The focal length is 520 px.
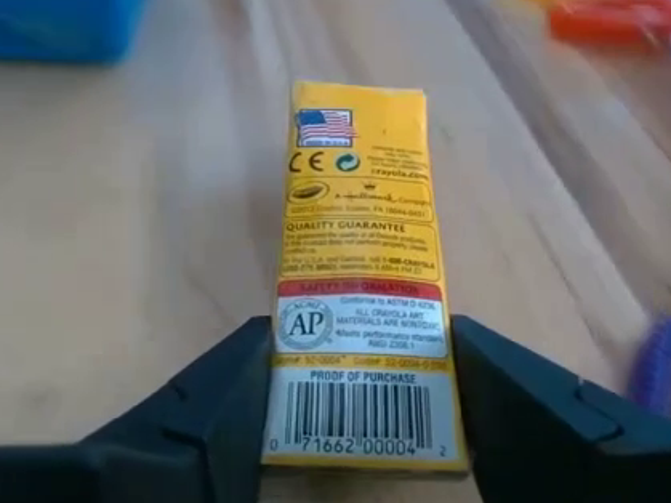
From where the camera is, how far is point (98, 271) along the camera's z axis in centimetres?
12.9

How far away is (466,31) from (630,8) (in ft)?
0.243

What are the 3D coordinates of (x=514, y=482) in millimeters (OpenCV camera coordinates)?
(26, 34, 77)

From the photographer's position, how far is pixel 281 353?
0.097 meters

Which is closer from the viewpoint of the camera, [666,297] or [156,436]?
[156,436]

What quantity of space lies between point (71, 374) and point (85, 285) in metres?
0.023

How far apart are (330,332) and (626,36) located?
0.655 ft

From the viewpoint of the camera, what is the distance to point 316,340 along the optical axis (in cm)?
9.8

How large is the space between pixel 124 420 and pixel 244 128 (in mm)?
120

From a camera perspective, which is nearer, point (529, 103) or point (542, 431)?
point (542, 431)

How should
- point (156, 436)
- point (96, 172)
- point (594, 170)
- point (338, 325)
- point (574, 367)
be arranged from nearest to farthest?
point (156, 436) → point (338, 325) → point (574, 367) → point (96, 172) → point (594, 170)

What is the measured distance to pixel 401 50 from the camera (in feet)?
0.667

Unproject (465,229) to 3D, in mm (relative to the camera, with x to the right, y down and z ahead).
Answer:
(37, -6, 151)

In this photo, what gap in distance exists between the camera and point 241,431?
0.075 m

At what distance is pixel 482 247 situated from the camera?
0.483ft

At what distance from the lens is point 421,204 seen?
0.117m

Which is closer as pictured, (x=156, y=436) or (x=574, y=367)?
(x=156, y=436)

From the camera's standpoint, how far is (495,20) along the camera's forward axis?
0.738ft

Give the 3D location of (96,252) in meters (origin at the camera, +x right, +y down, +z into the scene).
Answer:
(-0.062, 0.000, 0.132)

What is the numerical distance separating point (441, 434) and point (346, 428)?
0.053ft

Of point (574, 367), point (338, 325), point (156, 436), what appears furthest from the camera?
point (574, 367)

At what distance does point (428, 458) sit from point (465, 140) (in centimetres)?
11.6

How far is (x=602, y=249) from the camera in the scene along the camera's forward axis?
0.151 metres
